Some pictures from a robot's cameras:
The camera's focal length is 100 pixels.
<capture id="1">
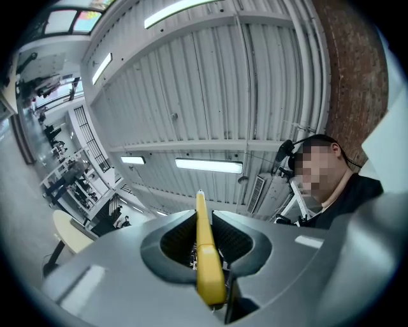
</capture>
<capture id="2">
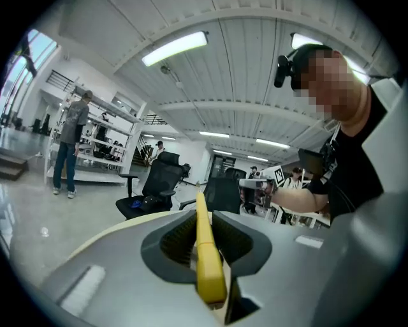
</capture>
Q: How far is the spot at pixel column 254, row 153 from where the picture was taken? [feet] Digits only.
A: 17.1
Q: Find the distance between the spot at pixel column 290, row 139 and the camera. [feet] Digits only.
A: 9.0
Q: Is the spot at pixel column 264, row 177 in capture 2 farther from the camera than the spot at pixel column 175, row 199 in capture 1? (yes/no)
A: No
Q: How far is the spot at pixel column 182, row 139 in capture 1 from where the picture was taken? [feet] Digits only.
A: 6.3
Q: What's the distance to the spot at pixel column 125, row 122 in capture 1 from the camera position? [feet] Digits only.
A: 6.8
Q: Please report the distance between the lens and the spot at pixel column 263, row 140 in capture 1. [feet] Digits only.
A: 4.7
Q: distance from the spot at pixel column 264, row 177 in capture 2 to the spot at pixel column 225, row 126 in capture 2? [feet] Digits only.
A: 12.0
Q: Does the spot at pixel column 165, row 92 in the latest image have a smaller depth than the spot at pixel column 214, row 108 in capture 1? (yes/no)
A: No
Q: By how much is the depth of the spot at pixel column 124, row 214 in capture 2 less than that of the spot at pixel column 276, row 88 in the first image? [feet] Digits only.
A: 0.9
